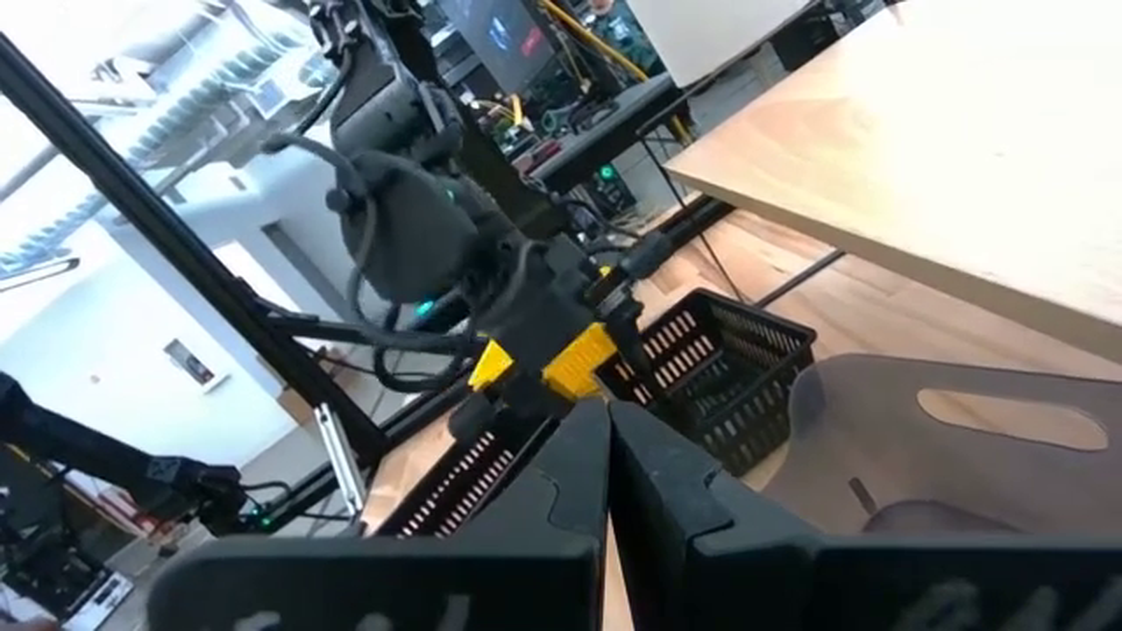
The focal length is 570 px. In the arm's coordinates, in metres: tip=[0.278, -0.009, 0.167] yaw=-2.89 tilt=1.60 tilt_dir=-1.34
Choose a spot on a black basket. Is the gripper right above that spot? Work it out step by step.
Black basket: at (730, 353)
Where the gripper would land: (702, 538)
Gap right in the picture ~ 0.037 m
Gap up in the picture ~ 0.326 m
Picture right, in the arm's axes = (cos(yaw), sin(yaw)) = (cos(-2.89), sin(-2.89)) = (-0.969, -0.249)
Picture up, in the arm's axes = (-sin(yaw), cos(yaw)) = (0.249, -0.969)
Move = gap right * picture right + gap up * picture up = 0.037 * (-0.969, -0.249) + 0.326 * (0.249, -0.969) = (0.045, -0.325) m
Goal = tip + move = (0.278, -0.009) + (0.045, -0.325) = (0.323, -0.334) m
Length of the move = sqrt(0.045**2 + (-0.325)**2) = 0.328 m
Lined up (within 0.02 m)? 0.328 >= 0.02, so no
